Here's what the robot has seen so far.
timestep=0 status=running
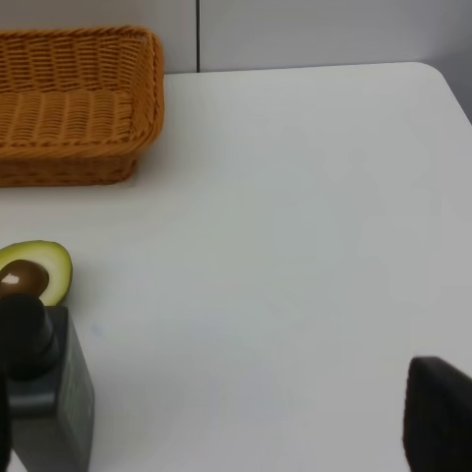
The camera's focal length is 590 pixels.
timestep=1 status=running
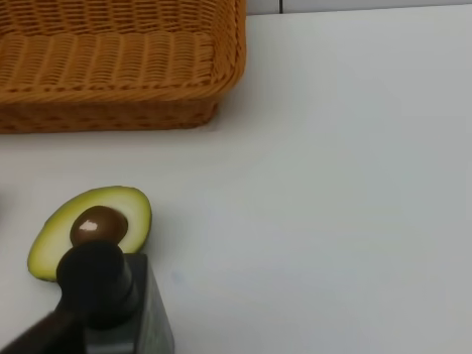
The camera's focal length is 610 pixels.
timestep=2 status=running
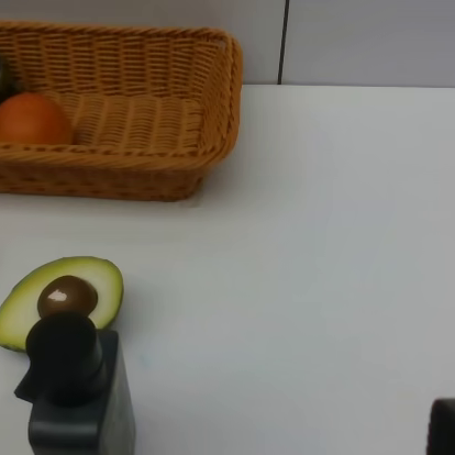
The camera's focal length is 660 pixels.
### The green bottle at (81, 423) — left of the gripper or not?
yes

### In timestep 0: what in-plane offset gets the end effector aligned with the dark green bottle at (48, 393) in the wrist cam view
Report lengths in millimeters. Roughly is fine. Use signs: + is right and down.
(-75, 112)

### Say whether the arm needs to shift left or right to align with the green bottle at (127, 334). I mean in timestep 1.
left

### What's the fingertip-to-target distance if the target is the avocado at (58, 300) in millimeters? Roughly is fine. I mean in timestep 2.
320

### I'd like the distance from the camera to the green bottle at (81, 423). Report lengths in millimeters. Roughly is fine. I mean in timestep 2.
307

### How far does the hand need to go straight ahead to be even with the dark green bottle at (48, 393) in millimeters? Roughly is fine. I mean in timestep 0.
150

